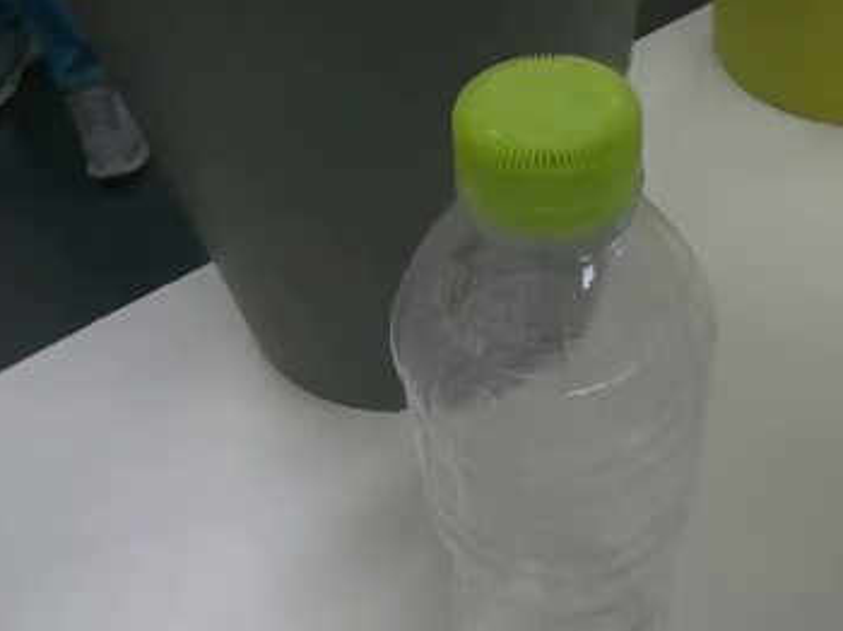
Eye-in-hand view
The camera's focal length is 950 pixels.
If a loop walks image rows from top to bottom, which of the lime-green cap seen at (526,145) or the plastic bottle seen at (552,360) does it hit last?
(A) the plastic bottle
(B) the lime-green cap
A
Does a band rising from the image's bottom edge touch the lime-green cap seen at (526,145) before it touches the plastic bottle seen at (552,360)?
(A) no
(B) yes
A
